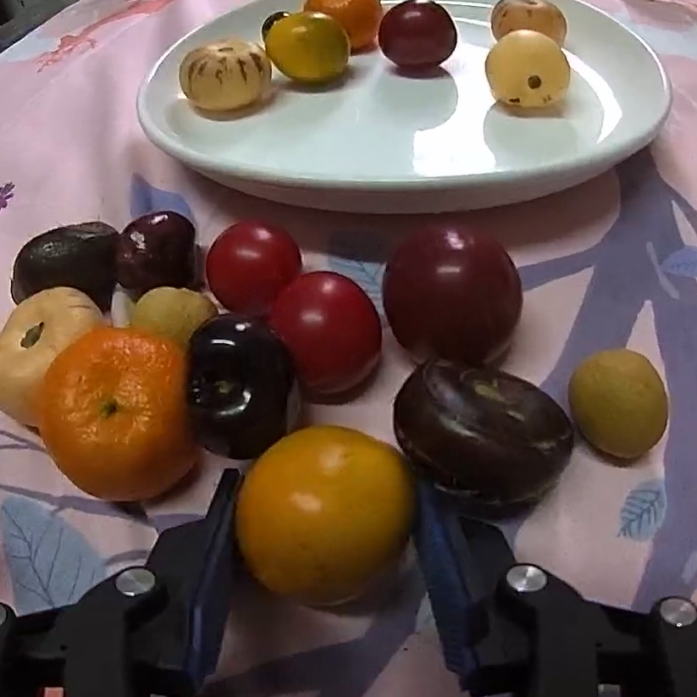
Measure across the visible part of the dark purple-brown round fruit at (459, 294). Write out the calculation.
Physical size ≈ 3.7 cm
Endpoints: (383, 286), (522, 302)
Size in pixels = √((522 − 383)² + (302 − 286)²) = 140 px
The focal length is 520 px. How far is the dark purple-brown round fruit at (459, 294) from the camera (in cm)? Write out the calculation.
Depth = focal length × physical size ÷ size in pixels = 520 × 3.7 ÷ 140 = 13.7 cm
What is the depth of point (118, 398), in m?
0.113
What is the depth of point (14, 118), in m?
0.317
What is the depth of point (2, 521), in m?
0.131
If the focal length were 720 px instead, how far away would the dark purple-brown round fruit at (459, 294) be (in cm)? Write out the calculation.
Depth = focal length × physical size ÷ size in pixels = 720 × 3.7 ÷ 140 = 19.0 cm
